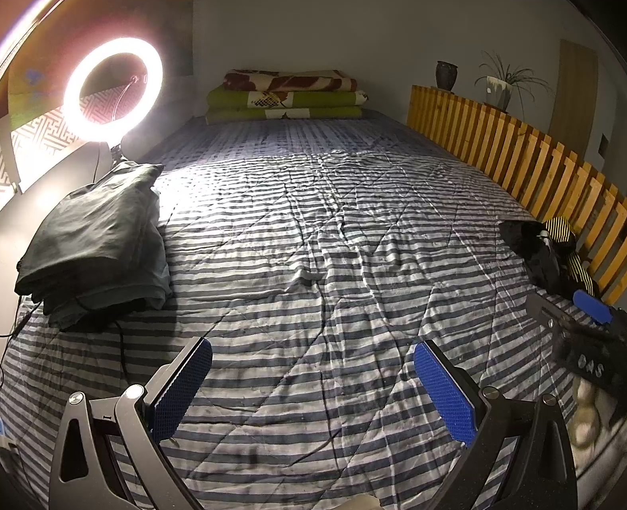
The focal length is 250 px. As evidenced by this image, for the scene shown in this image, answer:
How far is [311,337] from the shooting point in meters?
0.278

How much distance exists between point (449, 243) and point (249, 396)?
407 millimetres

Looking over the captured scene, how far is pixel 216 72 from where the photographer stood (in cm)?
123.2

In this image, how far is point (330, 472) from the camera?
0.163 metres

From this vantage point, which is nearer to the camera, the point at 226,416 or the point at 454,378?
the point at 454,378

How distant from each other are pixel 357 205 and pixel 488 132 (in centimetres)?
71.7

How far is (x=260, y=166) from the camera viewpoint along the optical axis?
0.642 m

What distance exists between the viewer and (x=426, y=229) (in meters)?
0.432

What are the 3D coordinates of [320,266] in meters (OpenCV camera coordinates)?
(0.010, 0.017, 0.361)

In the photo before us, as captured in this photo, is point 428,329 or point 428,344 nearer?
point 428,344

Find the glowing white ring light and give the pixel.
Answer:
(113, 89)

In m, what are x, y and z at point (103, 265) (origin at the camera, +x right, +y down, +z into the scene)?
(-0.248, 0.009, 0.212)

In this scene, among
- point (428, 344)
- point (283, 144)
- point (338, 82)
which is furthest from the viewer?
point (338, 82)

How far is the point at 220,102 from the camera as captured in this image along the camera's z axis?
3.606 ft

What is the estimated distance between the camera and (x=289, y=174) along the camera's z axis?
59.6cm

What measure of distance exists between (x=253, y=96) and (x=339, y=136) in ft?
2.061

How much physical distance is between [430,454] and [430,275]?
0.840 feet

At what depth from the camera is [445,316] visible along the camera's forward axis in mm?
294
